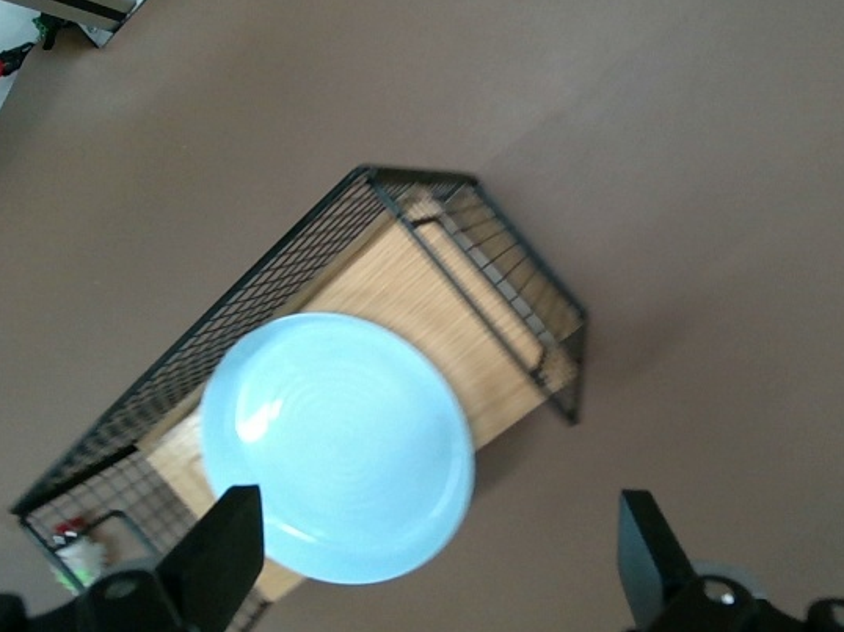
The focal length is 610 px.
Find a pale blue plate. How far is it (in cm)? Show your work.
Position in the image: (323, 411)
Edges: (246, 337), (432, 556)
Apparent size = √((432 − 246)² + (556 − 337)²) = 287 px
True size ≈ 18.1 cm
Distance from the camera = focal length × true size / apparent size = 610 × 18.1 / 287 = 38.5 cm
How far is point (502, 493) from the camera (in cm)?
56.5
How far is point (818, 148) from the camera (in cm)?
46.4
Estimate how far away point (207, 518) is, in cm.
13.0
